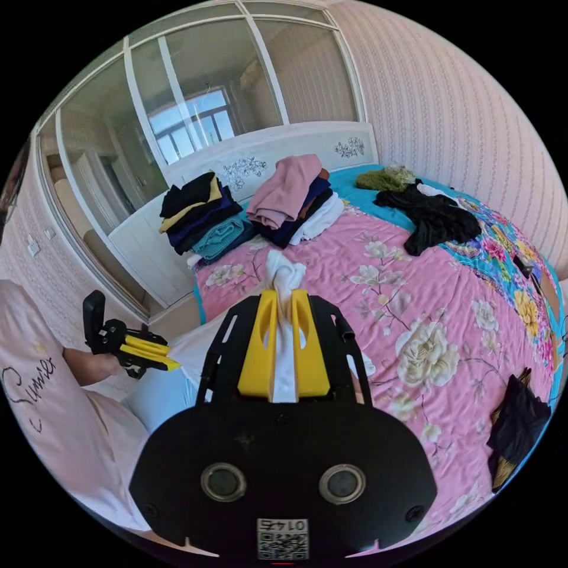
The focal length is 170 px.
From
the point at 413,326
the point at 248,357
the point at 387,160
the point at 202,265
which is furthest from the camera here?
the point at 387,160

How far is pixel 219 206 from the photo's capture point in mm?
526

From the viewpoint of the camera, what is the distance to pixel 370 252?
1.510 ft

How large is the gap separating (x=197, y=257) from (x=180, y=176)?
580 mm

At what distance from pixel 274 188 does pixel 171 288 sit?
1.205m

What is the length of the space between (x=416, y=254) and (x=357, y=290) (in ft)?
0.780

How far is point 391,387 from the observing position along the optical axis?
23.7cm

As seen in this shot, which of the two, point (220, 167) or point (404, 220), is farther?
point (220, 167)

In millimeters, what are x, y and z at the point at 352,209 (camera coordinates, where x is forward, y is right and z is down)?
(656, 306, -367)

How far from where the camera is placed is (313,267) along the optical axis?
0.470 meters

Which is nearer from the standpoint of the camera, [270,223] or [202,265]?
[270,223]

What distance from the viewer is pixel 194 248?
554mm

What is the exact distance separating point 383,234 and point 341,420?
23.75 inches

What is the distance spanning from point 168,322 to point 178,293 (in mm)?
266

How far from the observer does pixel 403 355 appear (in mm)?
271

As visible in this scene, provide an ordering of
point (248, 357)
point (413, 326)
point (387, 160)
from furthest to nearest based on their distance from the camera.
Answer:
point (387, 160) → point (413, 326) → point (248, 357)

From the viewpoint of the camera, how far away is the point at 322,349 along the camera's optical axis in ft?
0.241

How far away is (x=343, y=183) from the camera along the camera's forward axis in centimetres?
90.6

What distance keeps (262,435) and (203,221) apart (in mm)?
639

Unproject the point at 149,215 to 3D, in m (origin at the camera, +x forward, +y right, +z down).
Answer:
(0.800, -0.884, -0.495)

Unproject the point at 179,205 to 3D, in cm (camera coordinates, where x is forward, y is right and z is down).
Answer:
(49.1, -38.8, -31.6)

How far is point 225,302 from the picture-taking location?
18.34 inches

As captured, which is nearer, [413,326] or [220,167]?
[413,326]
